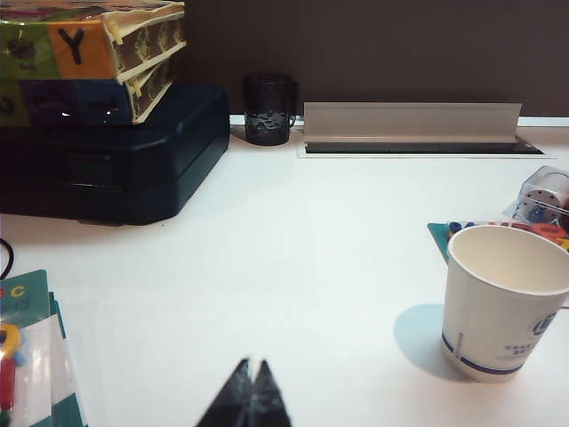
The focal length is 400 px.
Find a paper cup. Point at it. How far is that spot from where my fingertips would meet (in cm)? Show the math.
Where the fingertips would meet: at (252, 376), depth ≈ 9.5 cm
Paper cup: at (502, 303), depth ≈ 22.9 cm
Ahead = object depth − fingertip depth = 22.9 − 9.5 = 13.4 cm
Right of the fingertips ≈ 12.8 cm
Down from the fingertips ≈ 1.2 cm
Total distance = √(ahead² + right² + down²) = √(13.4² + 12.8² + 1.2²) = 18.6 cm
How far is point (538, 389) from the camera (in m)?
0.27
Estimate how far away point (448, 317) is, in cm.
27.3
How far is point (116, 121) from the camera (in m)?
0.43
